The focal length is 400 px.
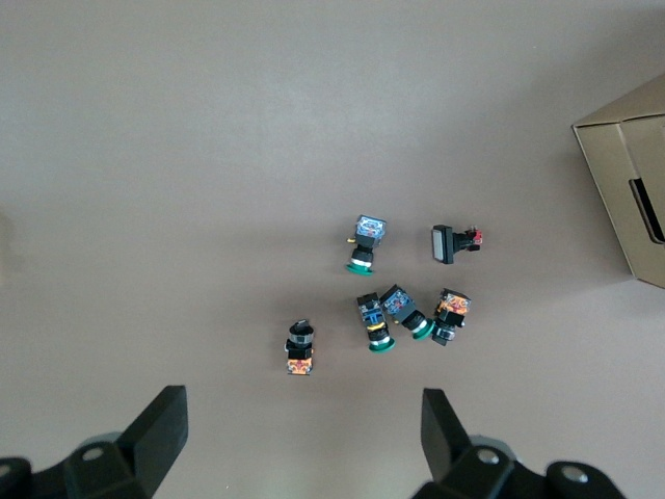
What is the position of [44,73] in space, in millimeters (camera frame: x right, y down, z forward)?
(-375, -229, 514)

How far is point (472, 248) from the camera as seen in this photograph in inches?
21.67

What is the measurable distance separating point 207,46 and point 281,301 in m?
0.35

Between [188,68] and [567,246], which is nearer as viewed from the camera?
[188,68]

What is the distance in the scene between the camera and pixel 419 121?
530mm

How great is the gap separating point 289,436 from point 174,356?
216 mm

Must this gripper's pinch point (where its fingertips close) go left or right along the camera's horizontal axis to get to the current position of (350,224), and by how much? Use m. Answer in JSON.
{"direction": "right", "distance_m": 0.032}

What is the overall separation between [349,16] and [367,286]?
355 millimetres

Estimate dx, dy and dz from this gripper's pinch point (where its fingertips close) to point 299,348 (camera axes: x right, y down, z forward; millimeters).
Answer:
(-39, 77, 400)

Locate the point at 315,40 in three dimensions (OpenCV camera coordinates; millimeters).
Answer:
(-25, -269, 509)

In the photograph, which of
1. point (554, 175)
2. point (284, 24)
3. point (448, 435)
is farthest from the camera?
point (554, 175)

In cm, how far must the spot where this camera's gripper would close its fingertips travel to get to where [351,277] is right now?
41.1

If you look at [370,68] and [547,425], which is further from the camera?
[547,425]

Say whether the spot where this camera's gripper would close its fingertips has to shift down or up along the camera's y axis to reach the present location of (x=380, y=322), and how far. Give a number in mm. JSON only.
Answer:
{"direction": "down", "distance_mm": 38}

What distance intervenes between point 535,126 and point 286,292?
40.8cm

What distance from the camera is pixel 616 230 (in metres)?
0.55

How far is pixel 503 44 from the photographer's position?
51.2 cm

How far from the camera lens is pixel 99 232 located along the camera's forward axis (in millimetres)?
556

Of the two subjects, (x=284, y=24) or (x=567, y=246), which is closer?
(x=284, y=24)

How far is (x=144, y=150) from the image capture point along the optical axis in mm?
534

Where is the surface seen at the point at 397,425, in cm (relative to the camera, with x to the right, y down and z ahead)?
(9.7, 27.1, 62.1)

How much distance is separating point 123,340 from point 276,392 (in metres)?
0.24

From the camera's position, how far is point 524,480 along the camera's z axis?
0.10 meters

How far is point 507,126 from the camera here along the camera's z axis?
1.747ft

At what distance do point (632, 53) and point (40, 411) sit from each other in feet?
3.21

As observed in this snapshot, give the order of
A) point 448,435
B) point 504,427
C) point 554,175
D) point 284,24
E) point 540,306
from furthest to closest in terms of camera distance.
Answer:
point 504,427
point 540,306
point 554,175
point 284,24
point 448,435

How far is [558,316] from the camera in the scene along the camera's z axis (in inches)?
23.12
